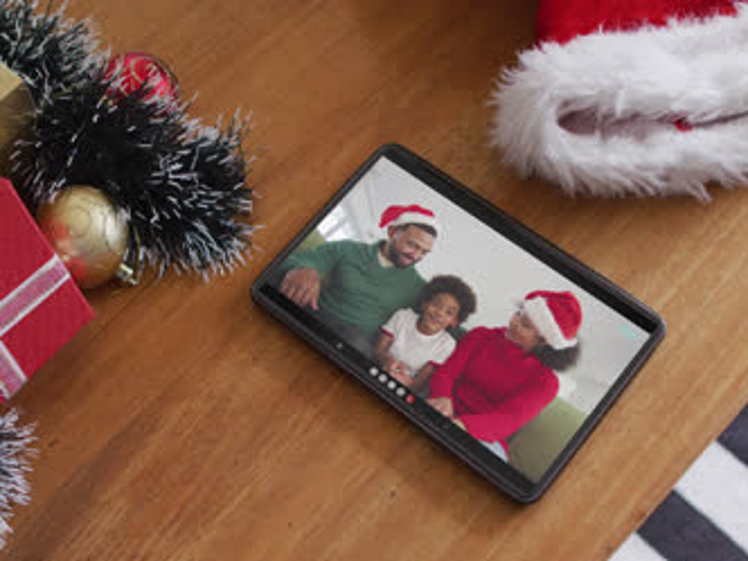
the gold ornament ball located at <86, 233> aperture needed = 68 millimeters
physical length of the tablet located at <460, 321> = 238 millimeters
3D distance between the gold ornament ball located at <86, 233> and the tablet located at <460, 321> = 260 millimeters
